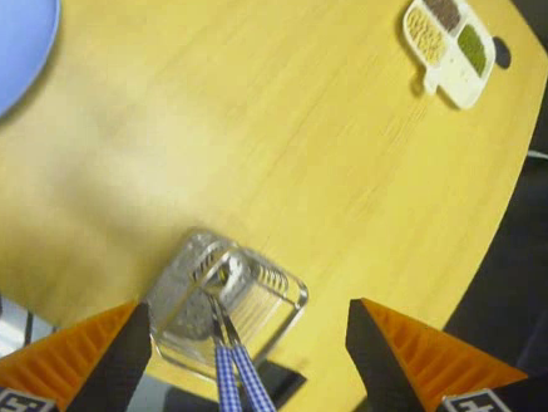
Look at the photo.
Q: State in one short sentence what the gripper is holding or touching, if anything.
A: The gripper's open jaws don't appear to be holding anything.
Q: How much distance separates the camera from the divided dish near <452, 42>? Roughly is fine.
A: 412 mm.
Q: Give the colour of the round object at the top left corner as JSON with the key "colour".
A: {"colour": "blue"}
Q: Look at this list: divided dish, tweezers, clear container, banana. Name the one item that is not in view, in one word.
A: Banana
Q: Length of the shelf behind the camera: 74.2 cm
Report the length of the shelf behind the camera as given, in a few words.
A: 74.2 cm
